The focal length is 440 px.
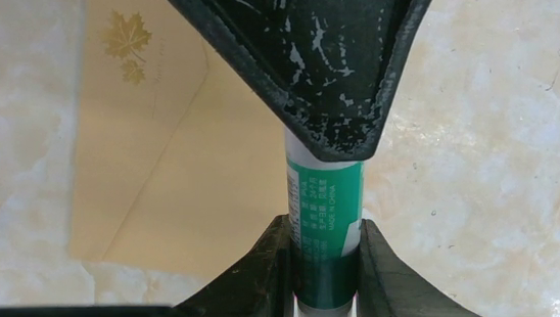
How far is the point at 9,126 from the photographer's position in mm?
232

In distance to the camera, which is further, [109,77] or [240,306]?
[109,77]

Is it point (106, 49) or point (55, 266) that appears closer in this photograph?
point (106, 49)

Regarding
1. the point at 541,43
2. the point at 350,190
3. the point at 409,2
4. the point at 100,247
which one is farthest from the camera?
the point at 100,247

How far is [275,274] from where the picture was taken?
9.5 centimetres

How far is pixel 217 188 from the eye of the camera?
0.23m

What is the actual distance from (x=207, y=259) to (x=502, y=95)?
177mm

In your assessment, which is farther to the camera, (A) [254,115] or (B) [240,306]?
(A) [254,115]

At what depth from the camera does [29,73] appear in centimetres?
22.6

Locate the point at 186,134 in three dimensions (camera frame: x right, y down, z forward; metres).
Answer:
(-0.046, -0.012, 0.226)

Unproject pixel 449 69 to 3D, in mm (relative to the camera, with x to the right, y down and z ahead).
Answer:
(84, -45, 214)

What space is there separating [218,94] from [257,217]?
0.218 ft

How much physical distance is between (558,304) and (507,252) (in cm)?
4.9

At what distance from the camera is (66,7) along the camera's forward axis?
218 millimetres

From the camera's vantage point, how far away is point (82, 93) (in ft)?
0.74

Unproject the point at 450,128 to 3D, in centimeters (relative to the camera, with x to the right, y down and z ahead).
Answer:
(8.8, -1.6, 22.0)

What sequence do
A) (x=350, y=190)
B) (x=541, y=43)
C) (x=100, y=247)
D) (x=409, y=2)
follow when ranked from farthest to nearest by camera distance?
(x=100, y=247), (x=541, y=43), (x=350, y=190), (x=409, y=2)

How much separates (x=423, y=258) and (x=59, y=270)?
19.9cm

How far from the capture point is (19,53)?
224 millimetres

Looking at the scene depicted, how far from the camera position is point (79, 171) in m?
0.23

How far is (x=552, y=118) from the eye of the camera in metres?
0.22

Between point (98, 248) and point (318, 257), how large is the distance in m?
0.17

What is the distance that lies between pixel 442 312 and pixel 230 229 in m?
0.18
